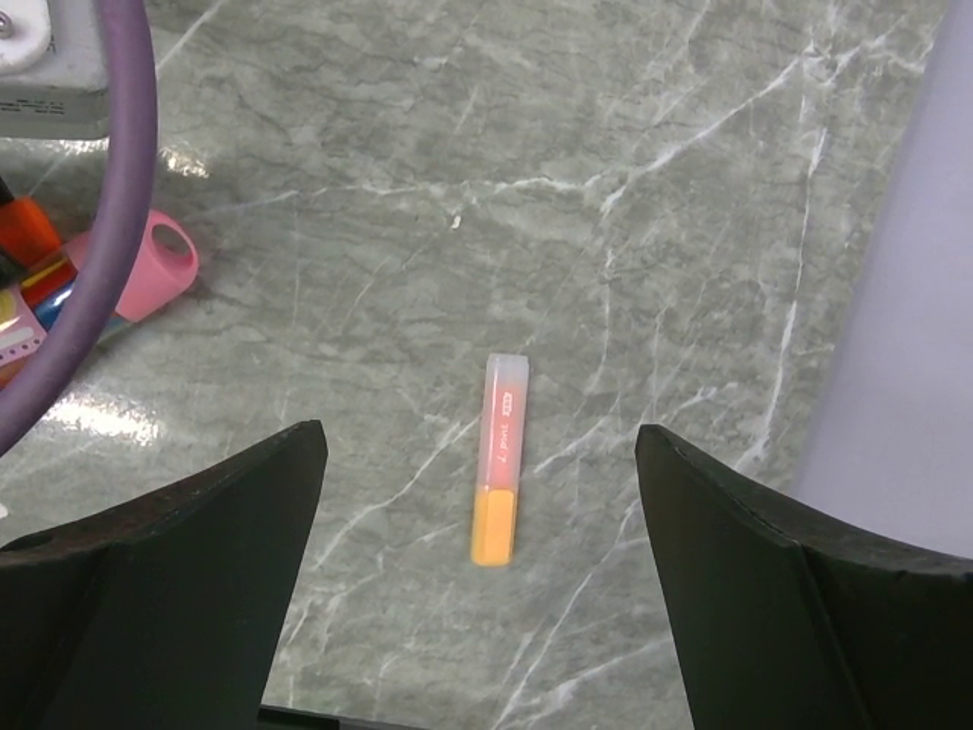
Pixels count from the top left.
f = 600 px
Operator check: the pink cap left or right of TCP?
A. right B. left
B
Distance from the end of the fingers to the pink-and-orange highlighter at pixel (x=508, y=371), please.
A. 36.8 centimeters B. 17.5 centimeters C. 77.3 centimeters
B
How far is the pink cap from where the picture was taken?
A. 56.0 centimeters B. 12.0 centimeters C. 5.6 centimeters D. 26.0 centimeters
D
